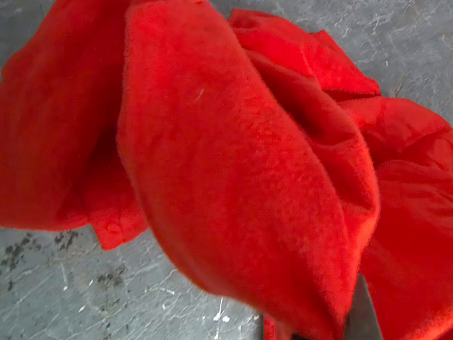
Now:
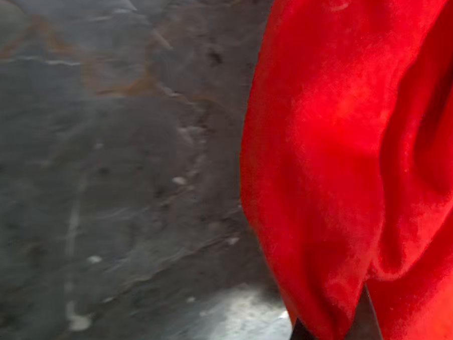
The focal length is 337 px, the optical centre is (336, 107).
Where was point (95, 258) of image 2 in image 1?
out of view
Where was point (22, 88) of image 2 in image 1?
out of view
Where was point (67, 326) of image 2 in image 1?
out of view
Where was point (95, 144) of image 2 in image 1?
out of view
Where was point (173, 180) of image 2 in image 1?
out of view
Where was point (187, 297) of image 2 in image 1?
out of view
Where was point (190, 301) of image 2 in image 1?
out of view
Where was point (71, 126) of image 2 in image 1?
out of view
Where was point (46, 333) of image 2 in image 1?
out of view
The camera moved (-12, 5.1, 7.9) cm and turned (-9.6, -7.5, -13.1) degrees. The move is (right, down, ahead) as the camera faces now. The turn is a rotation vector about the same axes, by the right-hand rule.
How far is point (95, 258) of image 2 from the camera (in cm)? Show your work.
Match in image 1: out of view, so can't triangulate
Depth by eye ≈ 9.1 cm
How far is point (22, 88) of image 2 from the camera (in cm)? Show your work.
Match in image 1: out of view, so can't triangulate
Depth by eye ≈ 8.4 cm
